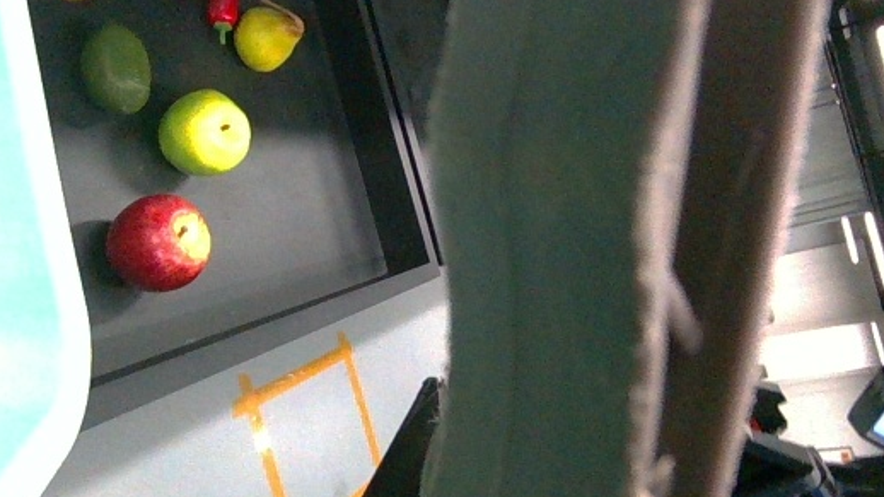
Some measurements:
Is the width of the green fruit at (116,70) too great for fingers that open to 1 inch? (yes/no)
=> yes
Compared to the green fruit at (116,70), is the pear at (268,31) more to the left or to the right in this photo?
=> right
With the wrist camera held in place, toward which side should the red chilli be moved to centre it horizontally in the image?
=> right
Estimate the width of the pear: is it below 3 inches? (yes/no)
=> yes
